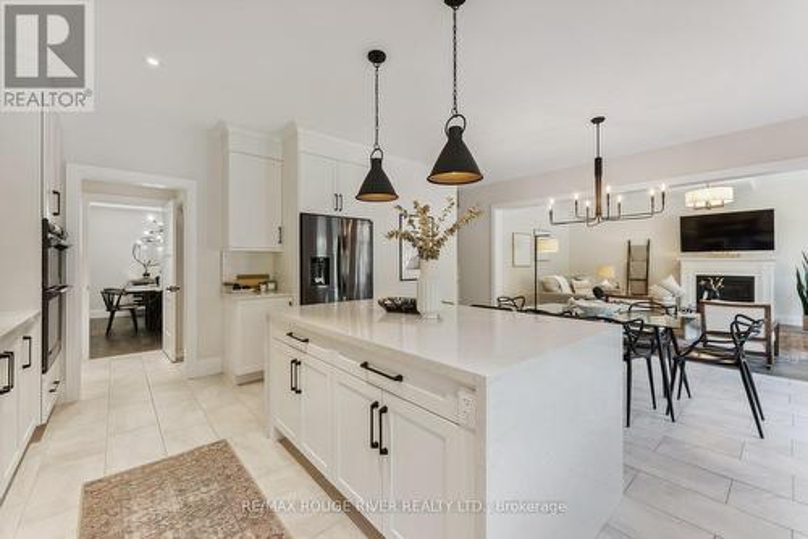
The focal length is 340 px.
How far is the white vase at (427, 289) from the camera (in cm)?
202.3
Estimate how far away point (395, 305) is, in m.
2.215
